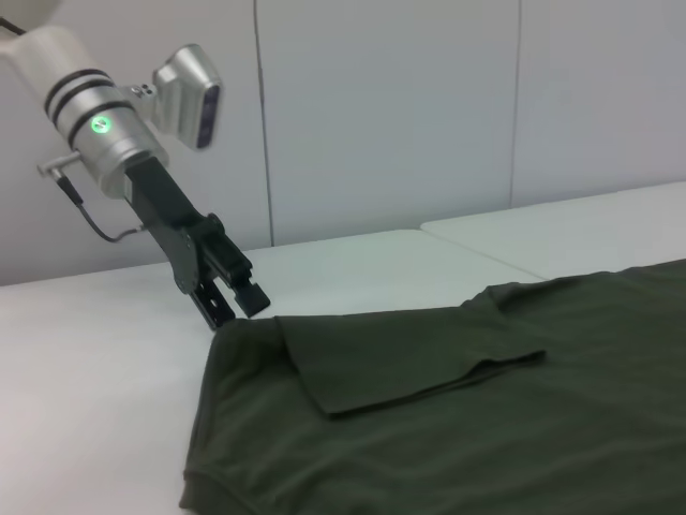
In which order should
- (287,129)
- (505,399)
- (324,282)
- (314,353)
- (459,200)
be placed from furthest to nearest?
(459,200), (287,129), (324,282), (314,353), (505,399)

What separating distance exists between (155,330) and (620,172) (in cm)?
80.8

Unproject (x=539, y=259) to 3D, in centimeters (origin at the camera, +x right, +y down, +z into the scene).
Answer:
(21.9, 0.0, 75.1)

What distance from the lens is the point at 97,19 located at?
2.396 ft

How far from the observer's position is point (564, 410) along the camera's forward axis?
423 millimetres

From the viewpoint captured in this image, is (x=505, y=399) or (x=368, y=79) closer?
(x=505, y=399)

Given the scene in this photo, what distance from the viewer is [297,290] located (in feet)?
2.206

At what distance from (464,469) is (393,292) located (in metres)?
0.307

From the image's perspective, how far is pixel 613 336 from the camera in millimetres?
533

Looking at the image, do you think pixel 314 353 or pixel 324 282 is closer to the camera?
pixel 314 353

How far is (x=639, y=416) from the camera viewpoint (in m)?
0.414

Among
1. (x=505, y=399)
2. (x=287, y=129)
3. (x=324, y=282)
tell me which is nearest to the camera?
(x=505, y=399)

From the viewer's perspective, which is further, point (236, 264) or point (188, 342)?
point (188, 342)

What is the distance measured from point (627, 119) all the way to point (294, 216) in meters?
0.564

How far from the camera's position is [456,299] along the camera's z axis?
632 mm

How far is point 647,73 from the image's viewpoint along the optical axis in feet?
3.365

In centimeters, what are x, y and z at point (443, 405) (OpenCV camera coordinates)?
(6.2, 9.7, 43.2)

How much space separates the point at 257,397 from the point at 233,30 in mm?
506

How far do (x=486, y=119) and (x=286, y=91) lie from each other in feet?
0.990

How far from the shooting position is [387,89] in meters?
0.876

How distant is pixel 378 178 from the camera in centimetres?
90.9

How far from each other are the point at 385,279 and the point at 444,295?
0.257ft

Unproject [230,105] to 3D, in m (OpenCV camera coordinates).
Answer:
(-0.147, -0.191, 0.809)
